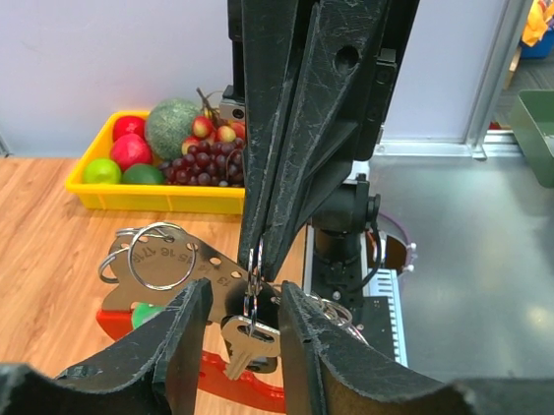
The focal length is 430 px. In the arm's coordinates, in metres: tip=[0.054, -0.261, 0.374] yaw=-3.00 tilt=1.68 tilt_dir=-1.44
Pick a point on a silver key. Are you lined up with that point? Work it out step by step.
Silver key: at (259, 344)
Spot straight below the gripper: (244, 310)
Error right in the picture ≈ 0.004 m
Error up in the picture ≈ -0.009 m
Picture right, in the arm's axes = (cos(yaw), sin(yaw)) = (cos(-3.00), sin(-3.00)) = (-0.990, -0.141)
Picture up, in the arm's axes = (-sin(yaw), cos(yaw)) = (0.141, -0.990)
Move = error right * picture right + error up * picture up = 0.004 * (-0.990, -0.141) + (-0.009) * (0.141, -0.990) = (-0.005, 0.008) m
Target = tip + move = (0.054, -0.261) + (-0.005, 0.008) = (0.049, -0.253) m
Length of the move = sqrt((-0.005)^2 + 0.008^2) = 0.009 m
Lined up (within 0.02 m)? 0.009 < 0.02, so yes
